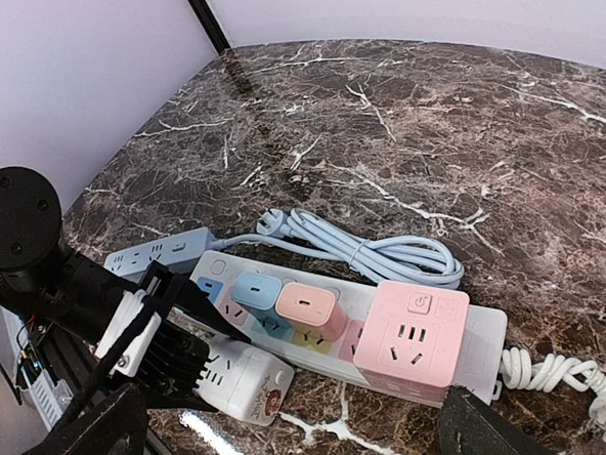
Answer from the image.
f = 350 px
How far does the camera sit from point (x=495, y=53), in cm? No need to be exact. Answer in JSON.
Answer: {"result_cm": 46}
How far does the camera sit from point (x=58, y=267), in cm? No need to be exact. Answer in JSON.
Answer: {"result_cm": 19}
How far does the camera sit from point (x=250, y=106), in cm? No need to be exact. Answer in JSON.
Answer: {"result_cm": 59}
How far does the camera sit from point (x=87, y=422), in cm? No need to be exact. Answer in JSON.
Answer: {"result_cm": 6}
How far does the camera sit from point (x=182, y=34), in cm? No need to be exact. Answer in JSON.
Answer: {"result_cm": 78}
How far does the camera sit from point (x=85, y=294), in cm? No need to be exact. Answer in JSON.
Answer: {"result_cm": 20}
